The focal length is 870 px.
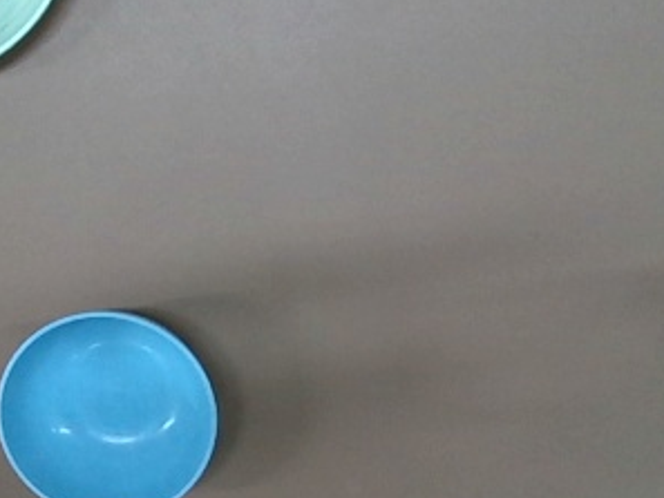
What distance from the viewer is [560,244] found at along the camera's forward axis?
568 millimetres

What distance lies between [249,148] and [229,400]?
0.167m

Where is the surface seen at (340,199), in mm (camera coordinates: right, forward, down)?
(4, 553, -30)

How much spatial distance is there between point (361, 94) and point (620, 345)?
0.769 ft

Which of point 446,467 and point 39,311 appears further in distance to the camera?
point 446,467

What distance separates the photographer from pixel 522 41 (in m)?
0.545

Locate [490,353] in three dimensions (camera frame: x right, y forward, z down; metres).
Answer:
(0.102, 0.577, 0.070)

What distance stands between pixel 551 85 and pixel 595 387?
19.8 cm

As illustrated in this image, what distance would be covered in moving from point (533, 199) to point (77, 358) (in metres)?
0.305

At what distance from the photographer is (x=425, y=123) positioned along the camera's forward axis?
1.801 ft

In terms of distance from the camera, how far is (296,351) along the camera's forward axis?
0.568 metres

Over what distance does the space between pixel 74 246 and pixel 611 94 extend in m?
0.345

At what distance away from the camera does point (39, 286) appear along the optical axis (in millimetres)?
548

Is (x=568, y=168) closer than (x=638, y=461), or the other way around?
(x=568, y=168)

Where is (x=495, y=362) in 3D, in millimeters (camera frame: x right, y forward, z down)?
(105, 579, 76)

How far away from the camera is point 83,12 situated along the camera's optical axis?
1.714 feet

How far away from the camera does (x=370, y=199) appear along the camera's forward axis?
0.554 metres

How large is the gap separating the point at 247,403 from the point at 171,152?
0.172 meters

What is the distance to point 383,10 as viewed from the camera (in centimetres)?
53.6

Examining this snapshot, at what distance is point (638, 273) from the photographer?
22.65 inches
